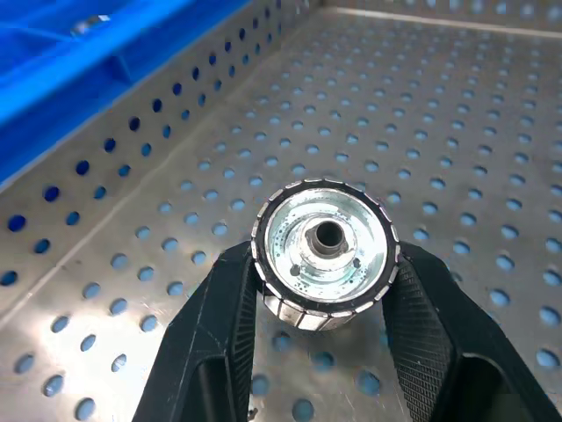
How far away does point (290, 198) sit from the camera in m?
0.095

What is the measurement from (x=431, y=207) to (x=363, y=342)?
0.070 metres

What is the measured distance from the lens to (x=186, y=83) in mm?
176

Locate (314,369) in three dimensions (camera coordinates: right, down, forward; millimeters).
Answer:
(12, 52, 115)

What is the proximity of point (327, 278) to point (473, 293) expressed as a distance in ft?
0.248

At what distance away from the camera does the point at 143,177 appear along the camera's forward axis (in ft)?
0.556

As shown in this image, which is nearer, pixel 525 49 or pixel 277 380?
pixel 277 380

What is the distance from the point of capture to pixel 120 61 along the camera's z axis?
5.36 inches

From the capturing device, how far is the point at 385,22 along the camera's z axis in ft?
0.867

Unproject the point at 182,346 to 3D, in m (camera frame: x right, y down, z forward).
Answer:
(-0.017, 0.024, 0.061)

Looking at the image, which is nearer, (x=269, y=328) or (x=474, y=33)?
(x=269, y=328)

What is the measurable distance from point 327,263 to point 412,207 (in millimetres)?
84

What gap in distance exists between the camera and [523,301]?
4.90 inches

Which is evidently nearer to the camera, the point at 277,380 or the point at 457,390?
the point at 457,390

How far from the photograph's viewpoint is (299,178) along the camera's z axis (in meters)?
0.171

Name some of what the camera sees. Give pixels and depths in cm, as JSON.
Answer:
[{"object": "metal roller", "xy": [326, 241], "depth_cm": 9.1}]

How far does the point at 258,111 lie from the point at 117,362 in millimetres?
149

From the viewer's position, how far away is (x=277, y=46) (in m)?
0.241
